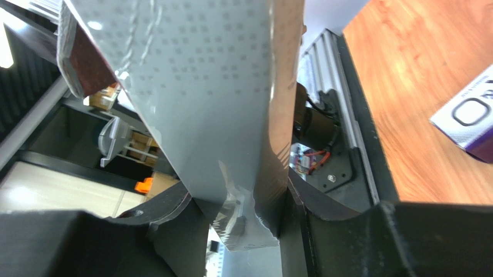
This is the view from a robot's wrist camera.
Question: Which side would I find the white-and-purple carton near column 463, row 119 on relative to my fingers, left or right?
[a] left [b] right
Answer: [b]

Question: How much does the wrist need to advance for the fingertips to be even with the white-and-purple carton?
[a] 5.8in [b] 2.9in
Answer: [b]

